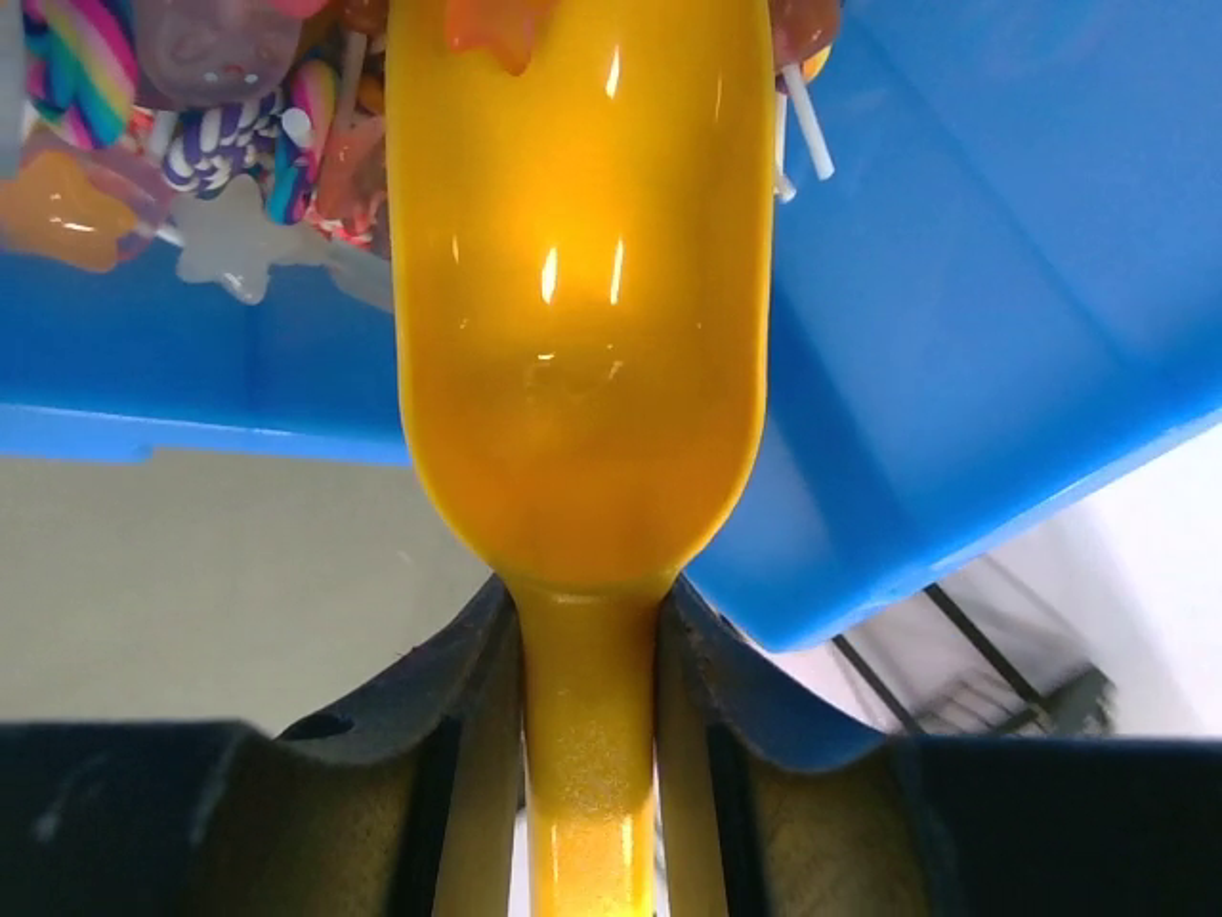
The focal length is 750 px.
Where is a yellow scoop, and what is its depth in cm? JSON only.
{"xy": [583, 199], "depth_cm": 10.2}
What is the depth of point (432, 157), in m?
0.10
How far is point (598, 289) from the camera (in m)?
0.10
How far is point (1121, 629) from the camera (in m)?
0.45
